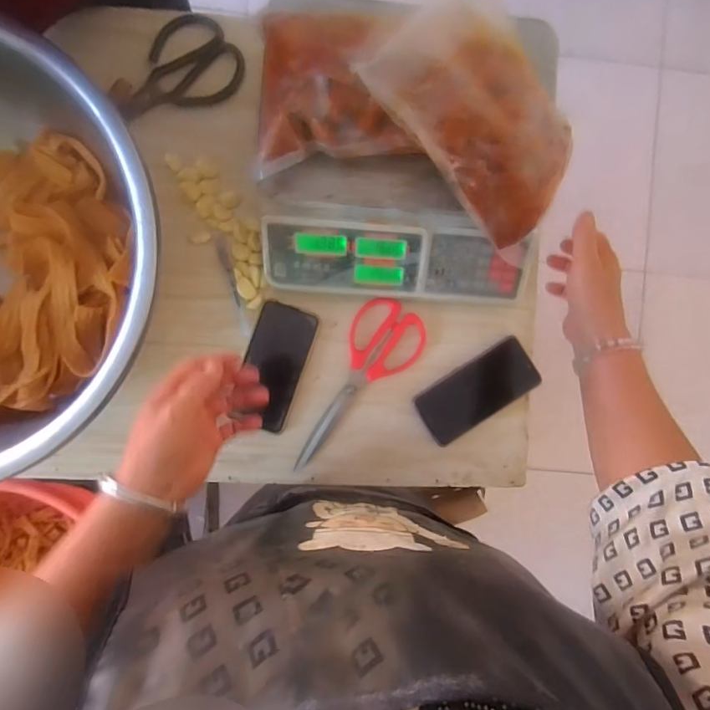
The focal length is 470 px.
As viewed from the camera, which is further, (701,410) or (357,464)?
(701,410)

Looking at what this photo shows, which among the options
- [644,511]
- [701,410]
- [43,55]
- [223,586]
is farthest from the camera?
[701,410]

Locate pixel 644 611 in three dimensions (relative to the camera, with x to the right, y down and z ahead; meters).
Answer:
(0.195, 0.173, 0.299)

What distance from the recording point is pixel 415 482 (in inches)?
24.41

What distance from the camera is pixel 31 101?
24.35 inches

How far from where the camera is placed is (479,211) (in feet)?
1.57

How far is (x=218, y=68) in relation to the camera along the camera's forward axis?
0.63 m

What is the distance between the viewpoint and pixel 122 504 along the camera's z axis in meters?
0.36

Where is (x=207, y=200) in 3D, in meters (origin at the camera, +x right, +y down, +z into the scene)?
(-0.188, -0.201, 0.626)

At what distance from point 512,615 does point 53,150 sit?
69.4 cm

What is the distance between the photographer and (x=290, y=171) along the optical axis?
526 mm

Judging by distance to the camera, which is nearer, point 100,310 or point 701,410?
point 100,310

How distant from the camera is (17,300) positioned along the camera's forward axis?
606 mm

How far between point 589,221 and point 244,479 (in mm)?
507

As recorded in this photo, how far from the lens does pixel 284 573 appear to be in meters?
0.24

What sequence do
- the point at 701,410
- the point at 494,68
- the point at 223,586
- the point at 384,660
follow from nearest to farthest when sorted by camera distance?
the point at 384,660 < the point at 223,586 < the point at 494,68 < the point at 701,410

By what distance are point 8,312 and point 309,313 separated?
0.36 meters

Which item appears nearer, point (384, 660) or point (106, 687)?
point (384, 660)

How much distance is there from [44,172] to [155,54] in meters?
0.21

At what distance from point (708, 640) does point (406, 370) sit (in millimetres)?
410

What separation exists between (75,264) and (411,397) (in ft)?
1.46

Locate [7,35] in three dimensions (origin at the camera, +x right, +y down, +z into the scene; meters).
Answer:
(-0.312, -0.288, 0.451)

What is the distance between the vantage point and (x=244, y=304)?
0.62 metres
